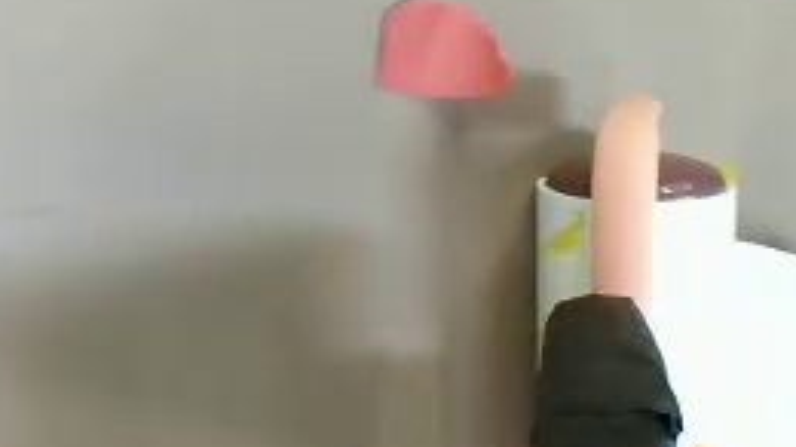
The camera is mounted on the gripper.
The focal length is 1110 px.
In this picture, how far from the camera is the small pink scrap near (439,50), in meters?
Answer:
It's roughly 0.218 m from the lens.
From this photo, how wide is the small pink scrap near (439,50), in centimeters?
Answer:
Something like 2.0 cm.
